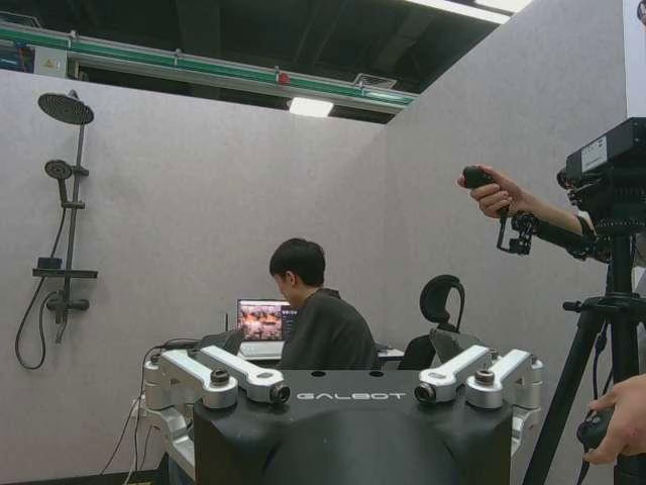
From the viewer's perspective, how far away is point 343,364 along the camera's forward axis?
1.282 m

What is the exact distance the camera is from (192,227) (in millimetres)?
2284

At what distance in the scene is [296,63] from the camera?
5.417m

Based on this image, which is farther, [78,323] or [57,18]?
[57,18]

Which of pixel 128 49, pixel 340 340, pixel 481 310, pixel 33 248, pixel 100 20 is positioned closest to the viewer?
pixel 340 340

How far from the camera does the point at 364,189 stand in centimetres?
259.8

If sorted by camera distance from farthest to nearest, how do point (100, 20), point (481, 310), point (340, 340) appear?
point (100, 20)
point (481, 310)
point (340, 340)

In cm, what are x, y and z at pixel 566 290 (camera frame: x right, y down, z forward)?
(80.4, 14.8, 126.7)

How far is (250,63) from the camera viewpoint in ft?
17.347

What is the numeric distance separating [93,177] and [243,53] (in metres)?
3.780

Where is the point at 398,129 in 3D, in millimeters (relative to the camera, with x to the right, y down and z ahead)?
(503, -725, 2487)

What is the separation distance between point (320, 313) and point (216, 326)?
1.143 metres

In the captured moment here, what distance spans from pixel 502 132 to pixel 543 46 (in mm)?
323

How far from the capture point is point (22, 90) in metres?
2.107

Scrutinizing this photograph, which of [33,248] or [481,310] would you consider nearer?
[481,310]

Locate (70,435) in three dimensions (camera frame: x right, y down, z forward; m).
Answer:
(-1.290, 0.994, 2.028)

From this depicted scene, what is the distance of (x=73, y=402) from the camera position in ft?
6.704

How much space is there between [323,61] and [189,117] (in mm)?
3666

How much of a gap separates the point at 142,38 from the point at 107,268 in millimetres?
3971

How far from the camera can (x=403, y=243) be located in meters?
2.351

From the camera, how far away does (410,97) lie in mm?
4713

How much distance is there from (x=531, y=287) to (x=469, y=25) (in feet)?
13.982

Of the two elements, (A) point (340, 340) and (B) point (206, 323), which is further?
(B) point (206, 323)
